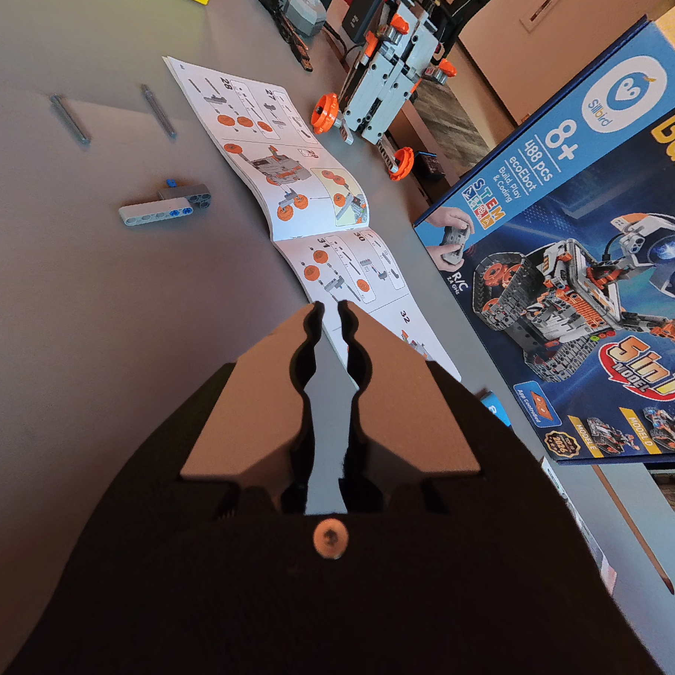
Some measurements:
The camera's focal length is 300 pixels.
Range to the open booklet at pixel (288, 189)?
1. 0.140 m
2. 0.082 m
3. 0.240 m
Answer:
3
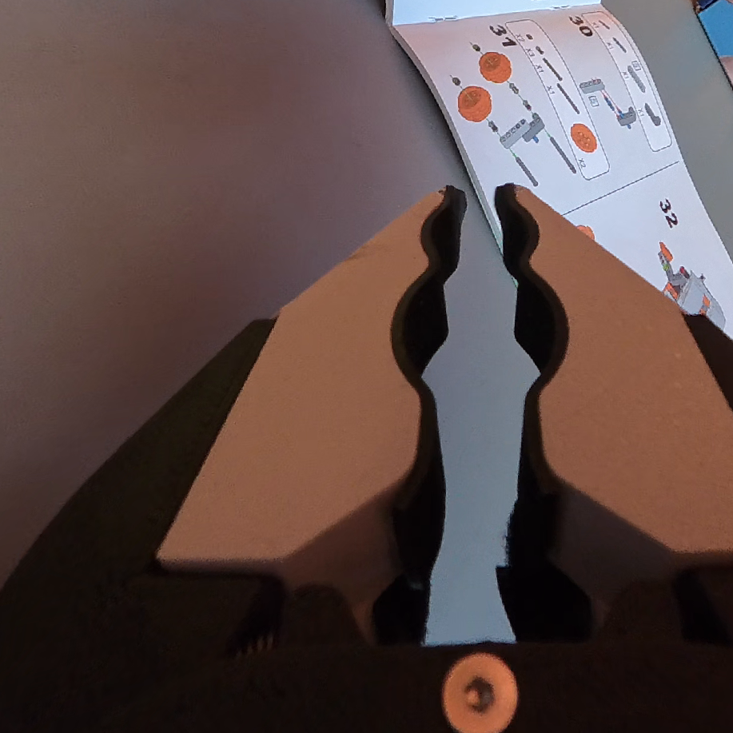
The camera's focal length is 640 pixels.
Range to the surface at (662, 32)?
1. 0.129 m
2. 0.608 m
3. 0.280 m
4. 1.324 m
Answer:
3
